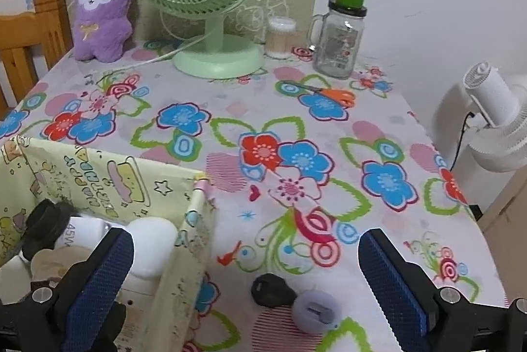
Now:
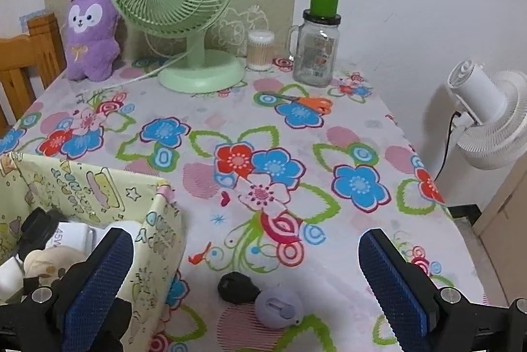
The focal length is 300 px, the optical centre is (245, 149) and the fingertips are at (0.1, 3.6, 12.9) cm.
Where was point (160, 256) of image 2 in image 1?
[196, 260]
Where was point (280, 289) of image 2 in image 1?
[317, 292]
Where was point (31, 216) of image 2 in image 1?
[38, 209]
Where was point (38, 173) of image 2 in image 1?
[48, 161]
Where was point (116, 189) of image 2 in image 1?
[142, 181]
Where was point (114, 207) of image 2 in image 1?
[138, 202]
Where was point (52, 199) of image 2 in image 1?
[62, 190]
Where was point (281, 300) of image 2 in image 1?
[319, 303]
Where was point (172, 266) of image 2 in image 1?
[202, 268]
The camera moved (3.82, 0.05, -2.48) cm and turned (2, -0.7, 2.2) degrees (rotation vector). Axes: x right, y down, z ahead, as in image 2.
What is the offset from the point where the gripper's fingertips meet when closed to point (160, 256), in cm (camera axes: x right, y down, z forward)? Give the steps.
Same point in image 1: (196, 260)
Lens distortion: too large to triangulate
Depth by eye ≈ 21.5 cm
Right of the camera ≈ -6.5 cm
Down from the camera ≈ 8.3 cm
Offset = (right, down, depth) − fingertips = (-6.5, 8.3, 21.5) − (0.1, 3.6, 12.9) = (-6.6, 4.7, 8.6) cm
Would closing now pinch that exact spot? no
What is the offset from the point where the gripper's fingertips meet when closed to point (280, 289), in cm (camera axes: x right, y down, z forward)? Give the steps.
Same point in image 1: (317, 292)
Lens distortion: too large to triangulate
Depth by eye ≈ 24.7 cm
Right of the camera ≈ 3.2 cm
Down from the camera ≈ 12.6 cm
Offset = (right, down, depth) − fingertips = (3.2, 12.6, 24.7) − (0.1, 3.6, 12.9) = (3.1, 9.0, 11.8) cm
Would closing now pinch that exact spot? no
